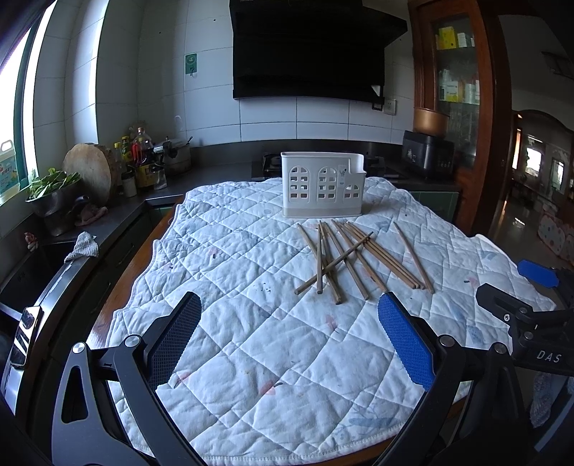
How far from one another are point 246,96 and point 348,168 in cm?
89.6

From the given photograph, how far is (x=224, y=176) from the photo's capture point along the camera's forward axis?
967 millimetres

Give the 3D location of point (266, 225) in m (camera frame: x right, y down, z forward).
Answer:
(-0.051, -0.014, 0.479)

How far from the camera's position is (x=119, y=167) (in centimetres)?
77.2

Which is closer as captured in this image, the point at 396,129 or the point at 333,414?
the point at 333,414

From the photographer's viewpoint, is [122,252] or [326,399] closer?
[326,399]

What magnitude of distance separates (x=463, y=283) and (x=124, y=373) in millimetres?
434

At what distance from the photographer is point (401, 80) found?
110.6 cm

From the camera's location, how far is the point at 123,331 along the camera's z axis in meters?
0.210

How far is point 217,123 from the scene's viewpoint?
1.126 meters

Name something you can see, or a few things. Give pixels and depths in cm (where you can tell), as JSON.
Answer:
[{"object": "dark counter", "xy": [118, 215], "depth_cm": 61.2}, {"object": "round cutting board", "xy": [92, 170]}, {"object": "white utensil holder", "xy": [323, 188], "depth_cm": 48.3}, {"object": "white quilted cloth", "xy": [251, 323], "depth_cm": 25.4}]

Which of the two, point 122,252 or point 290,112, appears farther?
point 290,112

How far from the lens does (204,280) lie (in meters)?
0.324

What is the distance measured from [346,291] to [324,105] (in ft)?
3.982

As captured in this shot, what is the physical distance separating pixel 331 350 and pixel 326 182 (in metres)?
0.352

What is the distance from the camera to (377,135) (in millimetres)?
1293

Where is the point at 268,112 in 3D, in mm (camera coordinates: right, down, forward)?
(-124, -688, 1145)

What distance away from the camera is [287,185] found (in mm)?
480
